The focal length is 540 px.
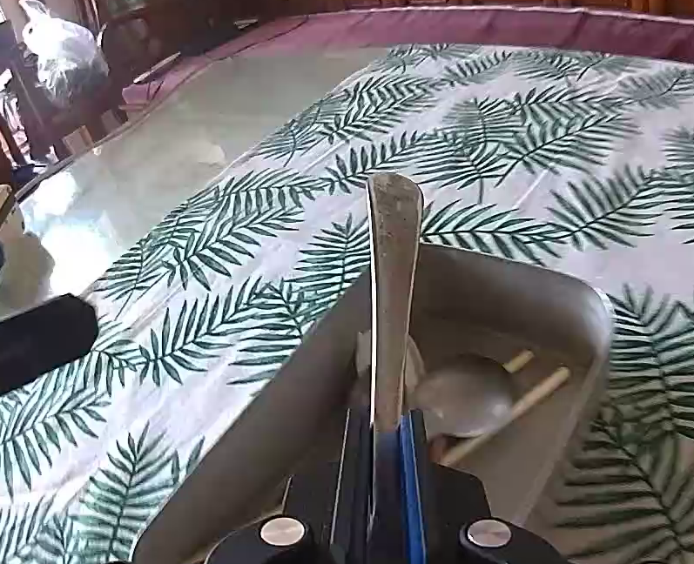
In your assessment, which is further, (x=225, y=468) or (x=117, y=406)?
(x=117, y=406)

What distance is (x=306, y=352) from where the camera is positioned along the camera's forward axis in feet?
0.775

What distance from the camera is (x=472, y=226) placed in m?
0.348

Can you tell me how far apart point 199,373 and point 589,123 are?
36.4 cm

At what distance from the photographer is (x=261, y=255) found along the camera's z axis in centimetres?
39.4

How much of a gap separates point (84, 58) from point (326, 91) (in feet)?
4.614

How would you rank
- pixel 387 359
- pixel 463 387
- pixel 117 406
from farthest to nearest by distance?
1. pixel 117 406
2. pixel 463 387
3. pixel 387 359

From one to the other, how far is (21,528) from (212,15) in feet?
5.789

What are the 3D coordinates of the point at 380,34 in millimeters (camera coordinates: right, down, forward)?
(71, -573, 1147)

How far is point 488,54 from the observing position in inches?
22.90

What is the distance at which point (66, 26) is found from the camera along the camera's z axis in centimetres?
156.1

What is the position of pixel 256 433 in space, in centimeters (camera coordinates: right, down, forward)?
(-3.9, 6.4, 22.0)

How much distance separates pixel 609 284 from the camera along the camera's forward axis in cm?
27.6

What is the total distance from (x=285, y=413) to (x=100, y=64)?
1.742 m

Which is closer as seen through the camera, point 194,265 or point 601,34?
point 194,265

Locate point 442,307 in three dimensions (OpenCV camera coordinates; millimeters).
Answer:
(50, 13, 276)

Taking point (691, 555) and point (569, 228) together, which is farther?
point (569, 228)

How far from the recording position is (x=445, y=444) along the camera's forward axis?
232 millimetres

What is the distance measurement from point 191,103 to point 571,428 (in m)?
0.743

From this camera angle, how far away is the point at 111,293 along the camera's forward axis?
423 mm

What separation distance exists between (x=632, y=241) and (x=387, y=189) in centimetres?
20.0

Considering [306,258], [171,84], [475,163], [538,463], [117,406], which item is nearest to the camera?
[538,463]

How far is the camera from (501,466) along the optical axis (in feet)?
0.714
